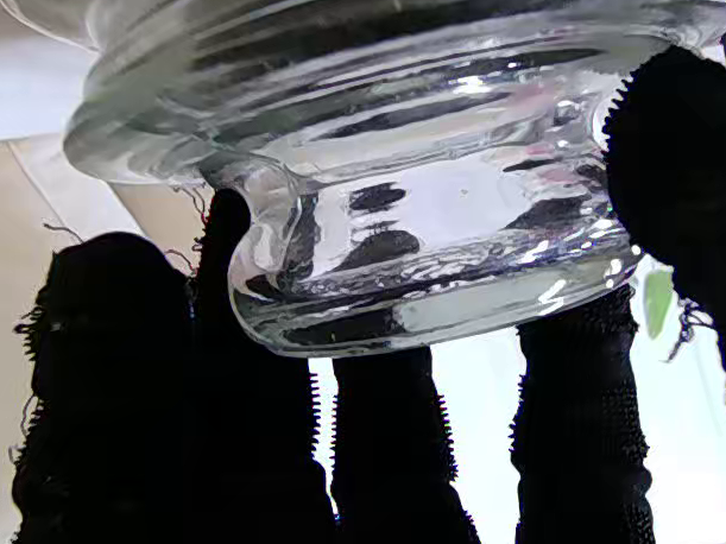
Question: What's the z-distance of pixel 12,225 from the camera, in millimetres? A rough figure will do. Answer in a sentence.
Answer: The distance from the camera to pixel 12,225 comes out to 372 mm.

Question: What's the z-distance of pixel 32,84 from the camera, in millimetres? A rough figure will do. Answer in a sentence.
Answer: The distance from the camera to pixel 32,84 comes out to 386 mm.

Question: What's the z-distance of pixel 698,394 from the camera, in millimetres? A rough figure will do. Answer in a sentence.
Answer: The distance from the camera to pixel 698,394 comes out to 905 mm.

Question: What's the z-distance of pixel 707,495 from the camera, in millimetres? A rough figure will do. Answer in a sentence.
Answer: The distance from the camera to pixel 707,495 comes out to 852 mm.

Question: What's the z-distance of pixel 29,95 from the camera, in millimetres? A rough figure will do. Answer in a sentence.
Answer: The distance from the camera to pixel 29,95 comes out to 385 mm.

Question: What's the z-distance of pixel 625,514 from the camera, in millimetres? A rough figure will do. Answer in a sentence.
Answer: The distance from the camera to pixel 625,514 comes out to 112 mm.

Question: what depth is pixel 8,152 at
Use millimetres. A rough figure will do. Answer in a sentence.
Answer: Along the camera's viewing axis, pixel 8,152 is 379 mm out.

